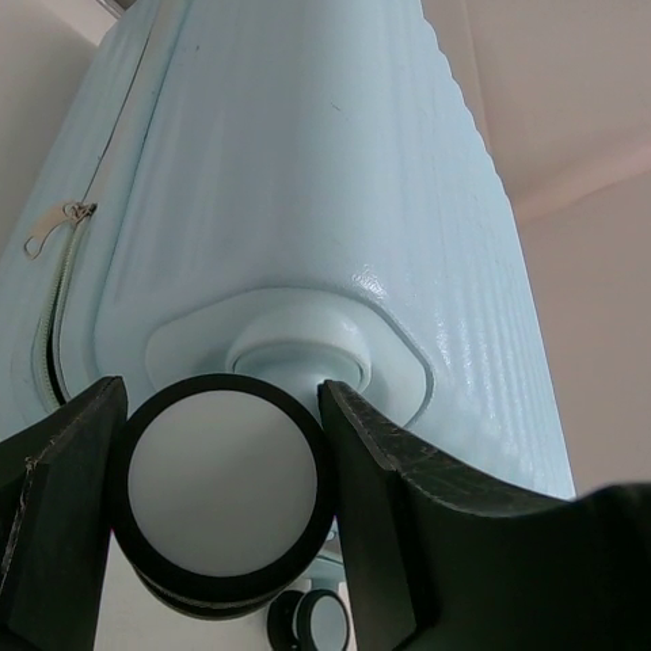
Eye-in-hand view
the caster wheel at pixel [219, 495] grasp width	5.1 centimeters.
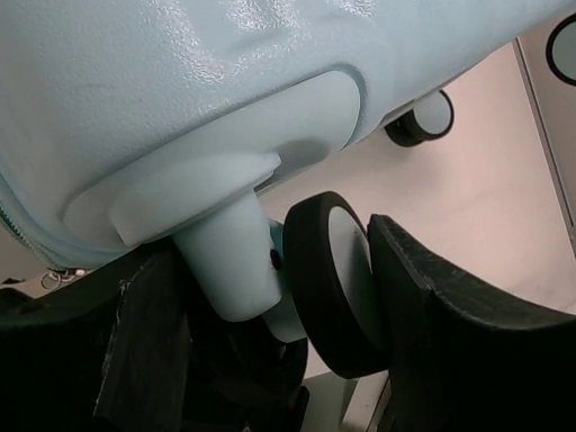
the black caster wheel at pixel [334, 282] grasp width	2.5 centimeters.
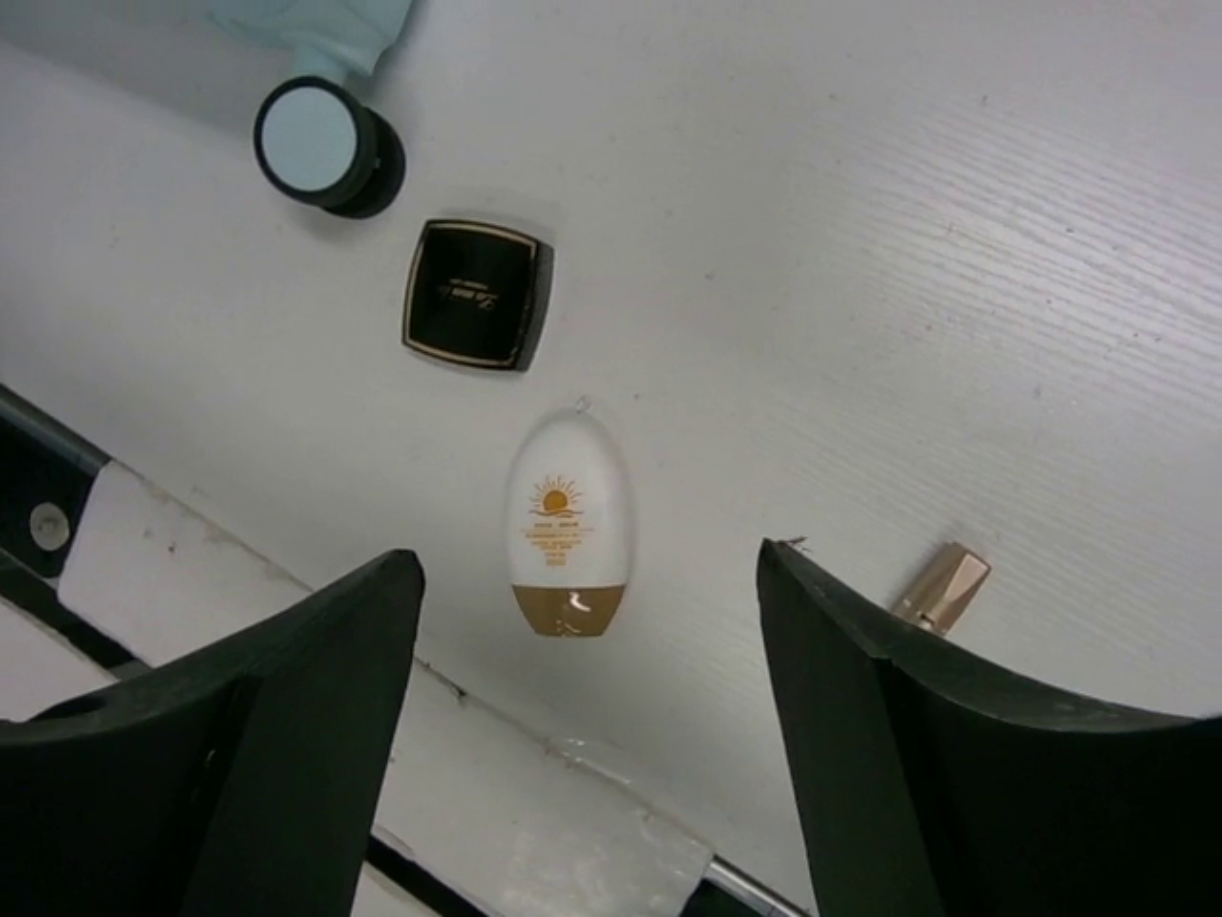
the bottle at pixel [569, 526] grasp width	5.9 centimeters.
